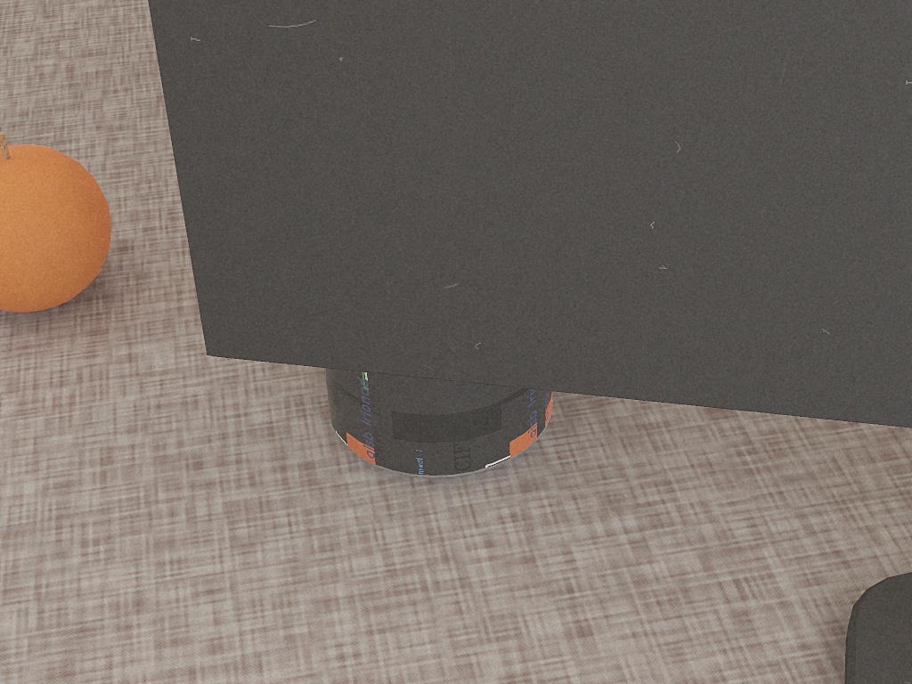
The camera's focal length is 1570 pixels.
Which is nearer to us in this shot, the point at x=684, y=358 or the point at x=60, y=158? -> the point at x=684, y=358
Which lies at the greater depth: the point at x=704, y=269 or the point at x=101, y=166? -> the point at x=101, y=166
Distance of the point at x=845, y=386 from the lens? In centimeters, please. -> 30.5 cm
